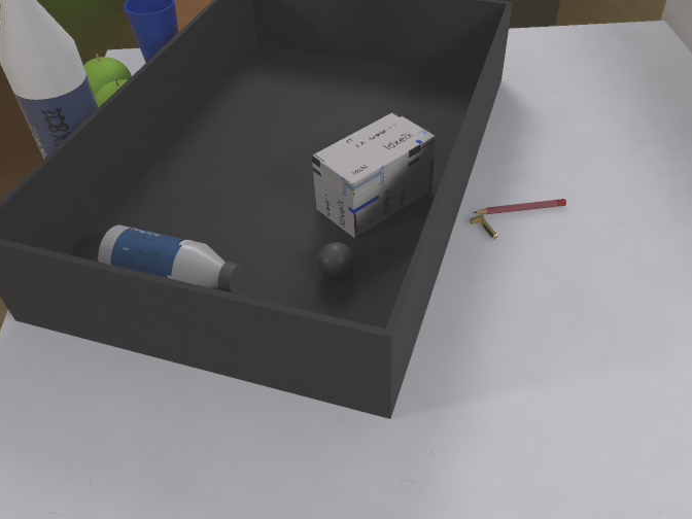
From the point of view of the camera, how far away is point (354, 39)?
40.00 inches

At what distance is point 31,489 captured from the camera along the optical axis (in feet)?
1.865

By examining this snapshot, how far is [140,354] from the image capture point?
66.1 centimetres

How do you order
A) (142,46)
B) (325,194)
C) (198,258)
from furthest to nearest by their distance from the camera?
(142,46) > (325,194) > (198,258)

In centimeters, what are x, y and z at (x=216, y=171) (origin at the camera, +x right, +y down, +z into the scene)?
(-16.4, -11.2, 85.5)

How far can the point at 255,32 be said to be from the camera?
1064 mm

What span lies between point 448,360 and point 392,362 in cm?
11.3

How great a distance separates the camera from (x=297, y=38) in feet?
3.441

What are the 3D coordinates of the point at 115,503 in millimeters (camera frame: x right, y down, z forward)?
(-189, 200, 556)

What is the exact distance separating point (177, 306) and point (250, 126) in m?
0.410

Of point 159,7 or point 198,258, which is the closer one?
point 198,258

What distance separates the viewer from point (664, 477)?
21.49 inches

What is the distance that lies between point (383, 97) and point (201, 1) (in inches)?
41.76

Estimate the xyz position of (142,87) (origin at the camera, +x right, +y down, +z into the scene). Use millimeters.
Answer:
(-243, -207, 811)

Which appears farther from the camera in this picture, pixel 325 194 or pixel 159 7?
pixel 159 7

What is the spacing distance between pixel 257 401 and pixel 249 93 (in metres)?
0.525

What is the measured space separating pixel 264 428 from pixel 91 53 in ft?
7.966

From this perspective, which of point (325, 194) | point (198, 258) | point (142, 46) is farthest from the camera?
point (142, 46)

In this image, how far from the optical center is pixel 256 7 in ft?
3.394

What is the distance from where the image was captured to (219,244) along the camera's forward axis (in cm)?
76.1

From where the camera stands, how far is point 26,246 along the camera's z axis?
1.968ft

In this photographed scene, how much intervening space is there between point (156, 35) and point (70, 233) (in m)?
0.363
